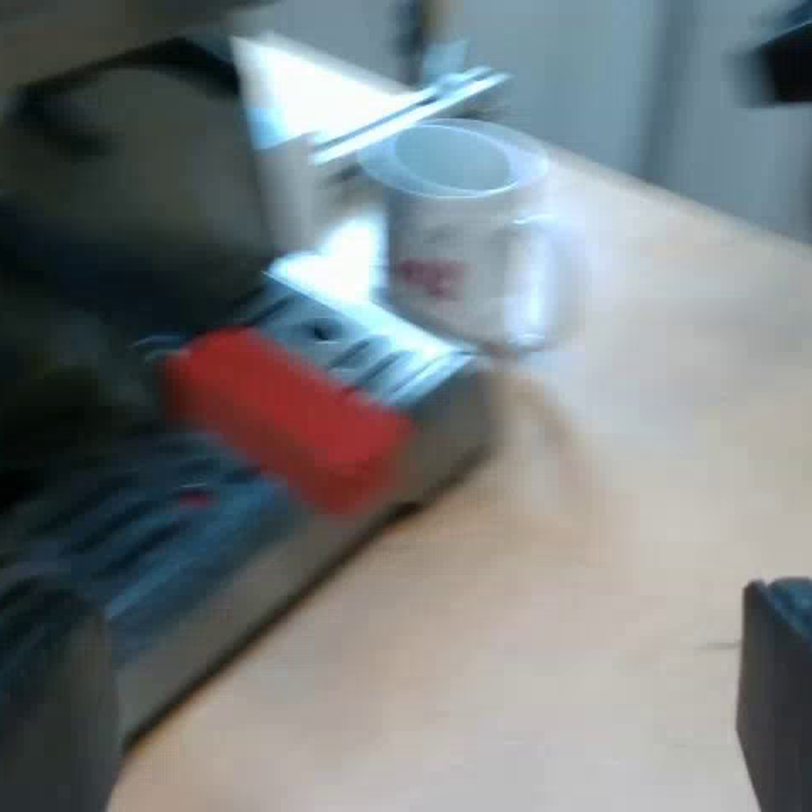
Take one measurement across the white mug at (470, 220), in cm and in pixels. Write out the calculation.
Actual span ≈ 12.3 cm
Endpoints: (452, 120), (494, 350)
Span in pixels = √((494 − 452)² + (350 − 120)²) = 234 px
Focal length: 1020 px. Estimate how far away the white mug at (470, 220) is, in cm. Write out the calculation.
Depth = focal length × actual span ÷ span in pixels = 1020 × 12.3 ÷ 234 = 53.6 cm
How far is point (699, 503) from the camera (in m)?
0.47
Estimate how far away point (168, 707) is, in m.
0.37
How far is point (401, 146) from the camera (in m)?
0.53
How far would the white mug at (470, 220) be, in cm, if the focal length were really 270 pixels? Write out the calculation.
Depth = focal length × actual span ÷ span in pixels = 270 × 12.3 ÷ 234 = 14.2 cm
